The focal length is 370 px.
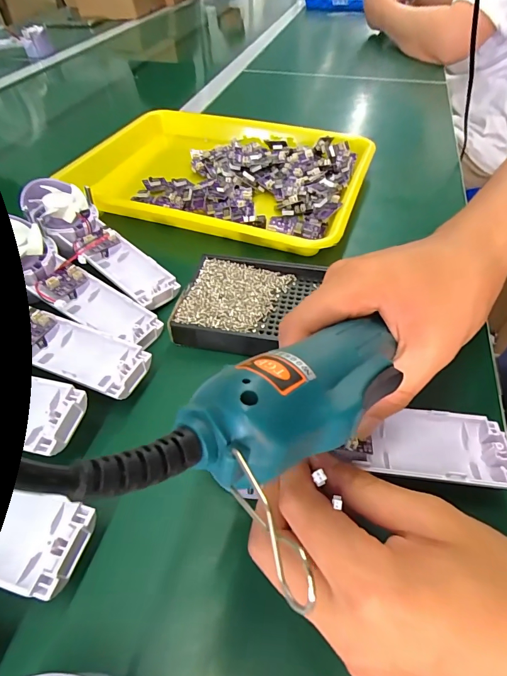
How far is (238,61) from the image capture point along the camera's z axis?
0.83m

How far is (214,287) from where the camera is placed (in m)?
0.30

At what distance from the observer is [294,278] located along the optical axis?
32.1 cm

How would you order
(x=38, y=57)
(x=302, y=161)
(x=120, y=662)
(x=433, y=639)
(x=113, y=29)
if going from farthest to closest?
(x=113, y=29) > (x=38, y=57) > (x=302, y=161) > (x=120, y=662) > (x=433, y=639)

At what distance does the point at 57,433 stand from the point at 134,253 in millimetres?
187

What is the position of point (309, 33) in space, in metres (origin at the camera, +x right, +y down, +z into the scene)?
(0.159, -0.870, 1.048)

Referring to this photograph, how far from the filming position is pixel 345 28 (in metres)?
1.09

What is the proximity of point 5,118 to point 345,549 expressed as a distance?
1.65 m

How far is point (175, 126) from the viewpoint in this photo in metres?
0.54

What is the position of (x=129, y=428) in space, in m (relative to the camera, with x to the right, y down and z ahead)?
(-0.085, 0.062, 0.253)

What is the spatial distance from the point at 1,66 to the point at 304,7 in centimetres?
85.4

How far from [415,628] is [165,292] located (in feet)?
0.87

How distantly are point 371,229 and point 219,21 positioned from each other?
183.1 centimetres

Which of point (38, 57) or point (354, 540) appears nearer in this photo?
point (354, 540)

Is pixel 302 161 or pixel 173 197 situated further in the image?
pixel 302 161

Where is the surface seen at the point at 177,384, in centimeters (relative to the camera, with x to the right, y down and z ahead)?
(-5.7, 3.5, 27.6)

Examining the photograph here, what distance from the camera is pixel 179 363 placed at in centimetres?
28.4

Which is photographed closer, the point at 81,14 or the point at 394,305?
the point at 394,305

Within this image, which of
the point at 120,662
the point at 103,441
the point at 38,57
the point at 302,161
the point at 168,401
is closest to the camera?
the point at 120,662

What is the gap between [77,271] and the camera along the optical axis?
0.31 metres

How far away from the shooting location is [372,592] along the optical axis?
12.6 cm

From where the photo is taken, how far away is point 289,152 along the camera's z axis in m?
0.46

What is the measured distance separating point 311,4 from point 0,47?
858mm
